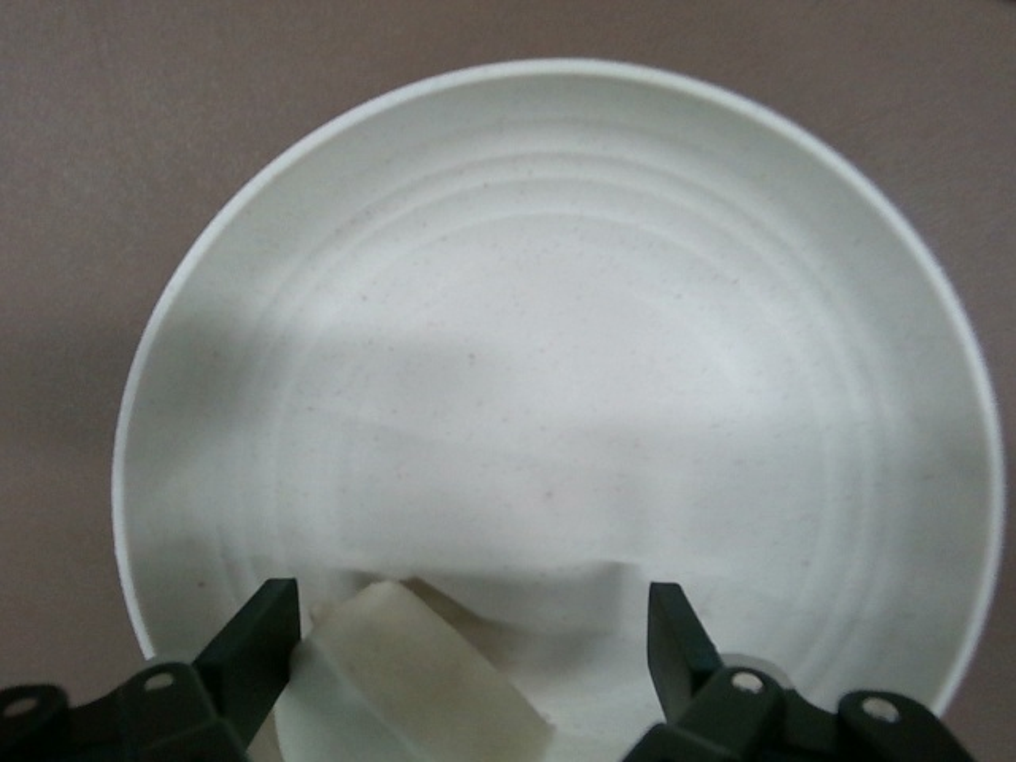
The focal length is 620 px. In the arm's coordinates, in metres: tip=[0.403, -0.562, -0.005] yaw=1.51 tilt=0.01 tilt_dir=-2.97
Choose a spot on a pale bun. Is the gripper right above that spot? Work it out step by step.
Pale bun: at (416, 686)
Going straight down, the gripper lands at: (474, 620)
Gap right in the image ~ -0.010 m
Gap up in the image ~ 0.001 m
Image right, in the arm's axes = (cos(yaw), sin(yaw)) = (cos(1.51), sin(1.51)) = (0.061, 0.998)
Image up, in the arm's axes = (-sin(yaw), cos(yaw)) = (-0.998, 0.061)
Move = gap right * image right + gap up * image up = -0.010 * (0.061, 0.998) + 0.001 * (-0.998, 0.061) = (-0.002, -0.010) m
Target = tip + move = (0.403, -0.562) + (-0.002, -0.010) = (0.401, -0.572) m
Distance to move = sqrt((-0.002)**2 + (-0.010)**2) = 0.010 m
Lined up (within 0.02 m)? 0.010 < 0.02, so yes
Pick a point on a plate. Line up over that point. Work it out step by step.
Plate: at (572, 365)
Going straight down, the gripper lands at: (474, 620)
Gap right in the image ~ 0.026 m
Gap up in the image ~ 0.068 m
Image right, in the arm's axes = (cos(yaw), sin(yaw)) = (cos(1.51), sin(1.51)) = (0.061, 0.998)
Image up, in the arm's axes = (-sin(yaw), cos(yaw)) = (-0.998, 0.061)
Move = gap right * image right + gap up * image up = 0.026 * (0.061, 0.998) + 0.068 * (-0.998, 0.061) = (-0.066, 0.030) m
Target = tip + move = (0.403, -0.562) + (-0.066, 0.030) = (0.337, -0.532) m
Distance to move = sqrt((-0.066)**2 + 0.030**2) = 0.072 m
Lined up to begin with (within 0.02 m)? 0.072 >= 0.02, so no
